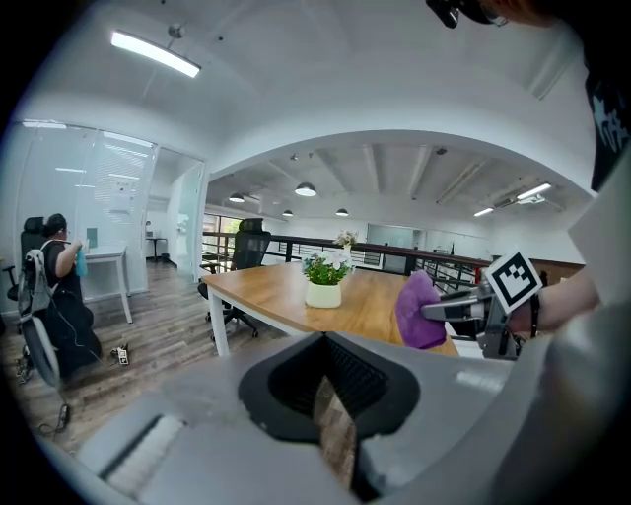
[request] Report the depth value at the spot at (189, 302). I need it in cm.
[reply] 164.8cm.
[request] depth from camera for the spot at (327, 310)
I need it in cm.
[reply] 47.0cm.
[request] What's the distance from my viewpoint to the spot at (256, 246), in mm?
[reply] 1530mm.
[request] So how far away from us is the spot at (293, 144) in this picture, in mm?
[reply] 1602mm.
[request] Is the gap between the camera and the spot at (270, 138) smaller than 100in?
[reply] Yes.
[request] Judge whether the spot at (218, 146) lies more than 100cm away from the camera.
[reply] Yes.
